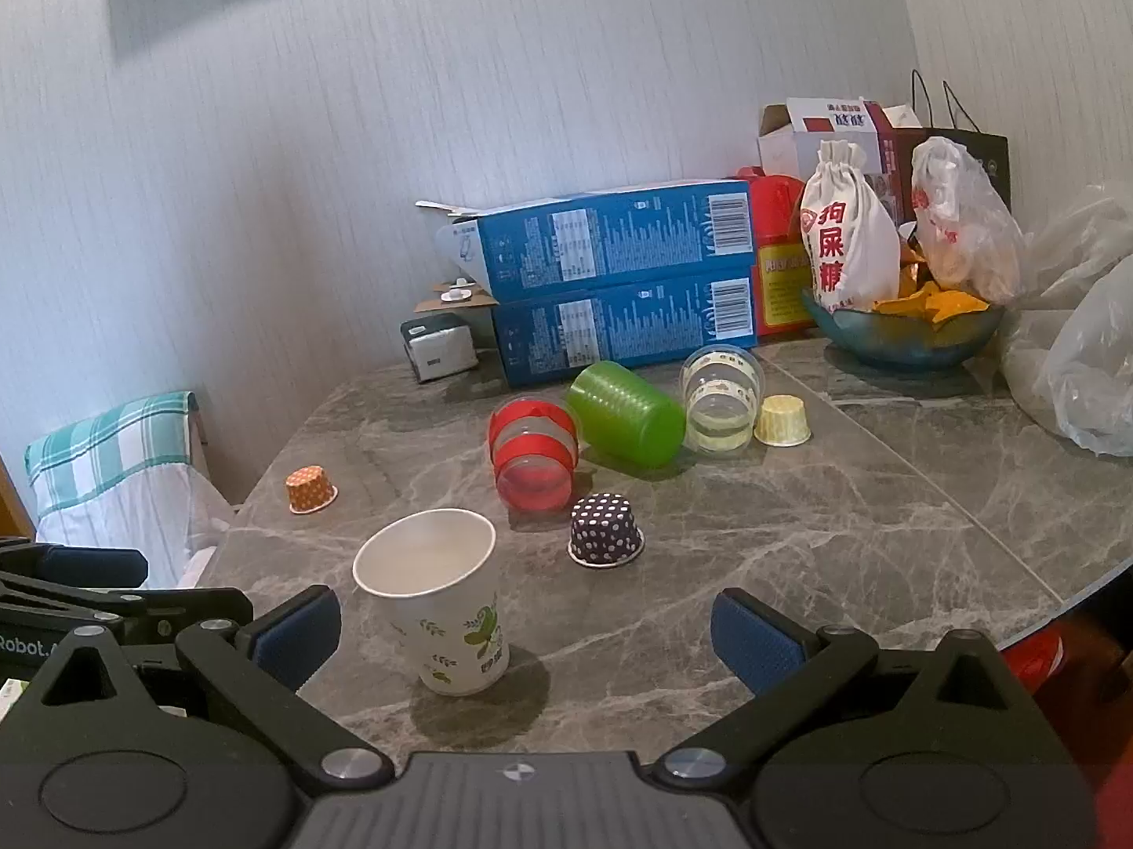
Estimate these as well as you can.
**Question:** gripper aperture needed for the white patterned paper cup @ (444, 614)? Reply in plain English.
**Answer:** Side to side, the width of the white patterned paper cup @ (444, 614) is about 2 inches.

**Question:** Length of the white patterned paper cup @ (444, 614)? Reply in plain English.
**Answer:** In the real world, the longest dimension of the white patterned paper cup @ (444, 614) is about 4 inches.

**Question:** The white patterned paper cup @ (444, 614) vs the orange dotted cup @ (309, 491), which is nearer the lens? Reply in plain English.
**Answer:** When the white patterned paper cup @ (444, 614) and the orange dotted cup @ (309, 491) are compared by distance to the camera, the closer is the white patterned paper cup.

**Question:** What's the camera's distance to the white drawstring bag @ (845, 222)? Reply in plain English.
**Answer:** The camera's distance to the white drawstring bag @ (845, 222) comes out to 20 inches.

